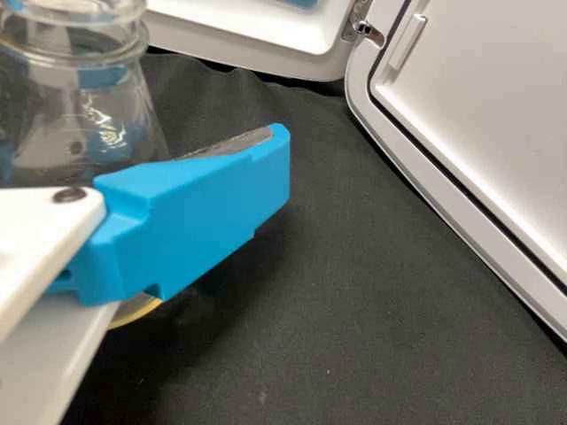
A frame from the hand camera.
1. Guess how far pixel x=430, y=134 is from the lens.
Roughly 247 millimetres.
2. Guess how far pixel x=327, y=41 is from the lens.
Roughly 300 millimetres.
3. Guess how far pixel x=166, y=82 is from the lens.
Roughly 268 millimetres.
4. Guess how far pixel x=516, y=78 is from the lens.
Roughly 201 millimetres.
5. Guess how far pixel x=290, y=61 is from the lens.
Roughly 302 millimetres.
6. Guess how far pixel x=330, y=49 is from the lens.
Roughly 296 millimetres.
